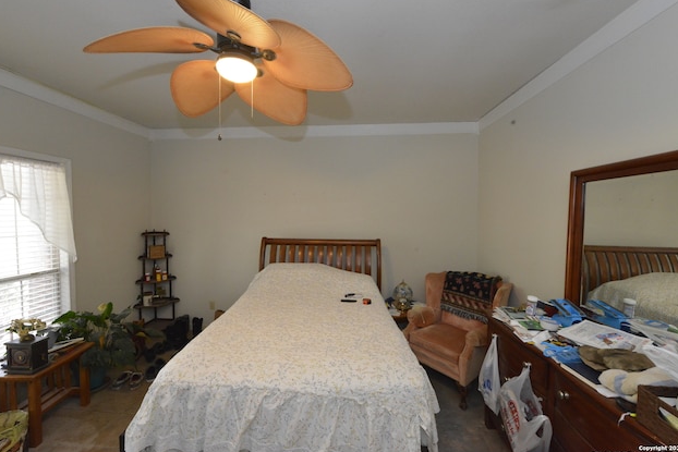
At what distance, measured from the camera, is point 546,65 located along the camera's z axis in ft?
6.44

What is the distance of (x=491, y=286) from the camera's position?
8.19ft

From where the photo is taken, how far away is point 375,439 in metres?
1.25

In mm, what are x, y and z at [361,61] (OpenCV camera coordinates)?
(159, -1181, 1896)

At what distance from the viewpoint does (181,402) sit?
1285 mm

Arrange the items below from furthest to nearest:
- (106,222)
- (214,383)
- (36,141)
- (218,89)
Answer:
(106,222), (36,141), (218,89), (214,383)

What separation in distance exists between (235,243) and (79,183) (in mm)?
1609

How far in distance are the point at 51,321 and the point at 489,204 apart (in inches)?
174

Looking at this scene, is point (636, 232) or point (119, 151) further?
point (119, 151)

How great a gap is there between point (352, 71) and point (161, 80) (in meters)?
1.59

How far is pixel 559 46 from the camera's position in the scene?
174 centimetres

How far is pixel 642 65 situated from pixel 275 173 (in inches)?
120

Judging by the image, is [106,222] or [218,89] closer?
[218,89]

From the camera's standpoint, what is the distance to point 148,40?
1079mm

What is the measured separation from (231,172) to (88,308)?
205cm

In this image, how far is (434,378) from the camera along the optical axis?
261cm

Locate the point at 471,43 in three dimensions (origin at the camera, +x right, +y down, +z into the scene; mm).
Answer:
(840, -1163, 1686)

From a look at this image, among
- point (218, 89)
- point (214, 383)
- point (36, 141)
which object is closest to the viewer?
point (214, 383)

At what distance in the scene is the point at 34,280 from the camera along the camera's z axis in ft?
7.39

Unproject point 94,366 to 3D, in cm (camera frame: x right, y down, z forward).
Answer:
(-209, 120, 222)

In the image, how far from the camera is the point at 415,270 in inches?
127

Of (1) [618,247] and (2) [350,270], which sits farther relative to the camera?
(2) [350,270]

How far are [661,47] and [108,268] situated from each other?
464 cm
